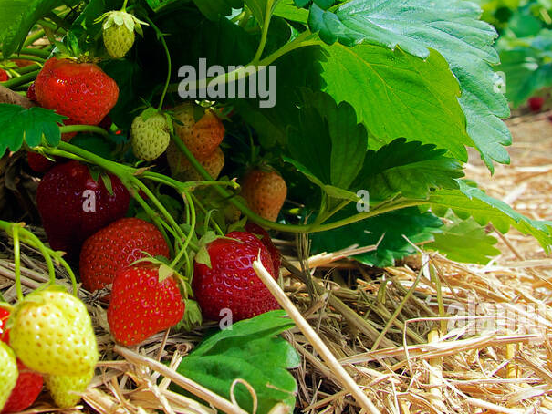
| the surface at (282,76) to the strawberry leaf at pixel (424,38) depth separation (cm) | 5.5 |
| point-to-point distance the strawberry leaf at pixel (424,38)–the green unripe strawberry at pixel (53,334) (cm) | 16.7 |
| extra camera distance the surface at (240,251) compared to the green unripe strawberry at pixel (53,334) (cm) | 8.3 |
